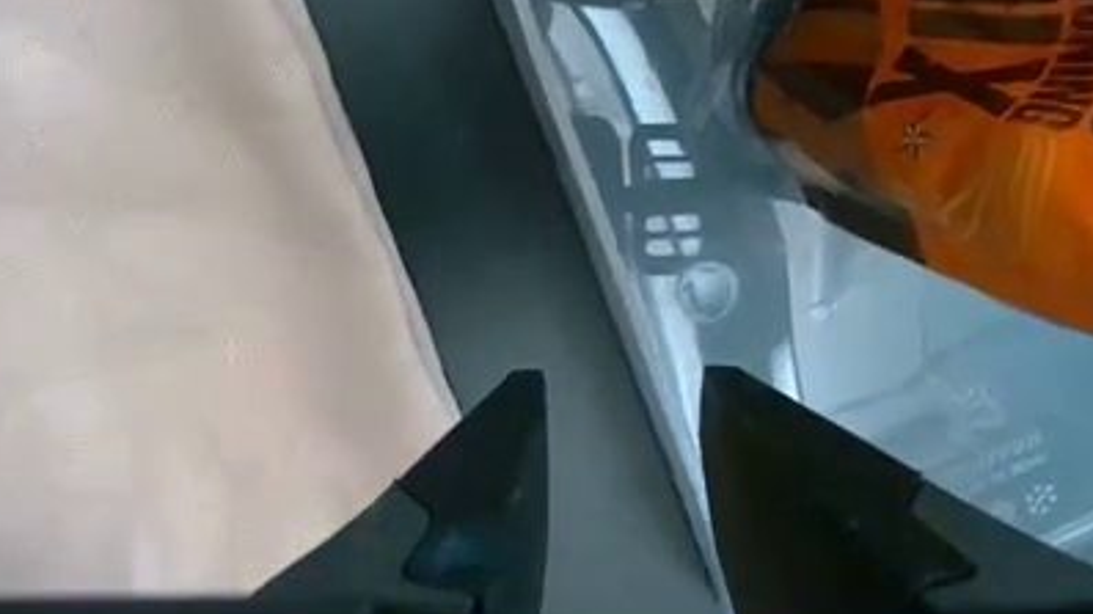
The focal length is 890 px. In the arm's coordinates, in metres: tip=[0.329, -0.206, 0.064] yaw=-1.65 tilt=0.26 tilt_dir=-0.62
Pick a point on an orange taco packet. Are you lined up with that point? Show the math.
Orange taco packet: pixel (1080, 48)
Where the gripper would land: (540, 318)
Offset right in the picture ≈ 0.054 m
Offset up in the picture ≈ 0.044 m
Picture right, in the arm's axes = (cos(yaw), sin(yaw)) = (cos(-1.65), sin(-1.65)) = (-0.079, -0.997)
Picture up, in the arm's axes = (-sin(yaw), cos(yaw)) = (0.997, -0.079)
Move = offset right × picture right + offset up × picture up = 0.054 × (-0.079, -0.997) + 0.044 × (0.997, -0.079) = (0.040, -0.057) m
Target = tip + move = (0.329, -0.206) + (0.040, -0.057) = (0.369, -0.263) m
Length of the move = √(0.040² + (-0.057)²) = 0.070 m
Lined up (within 0.02 m)? 0.070 ≥ 0.02, so no
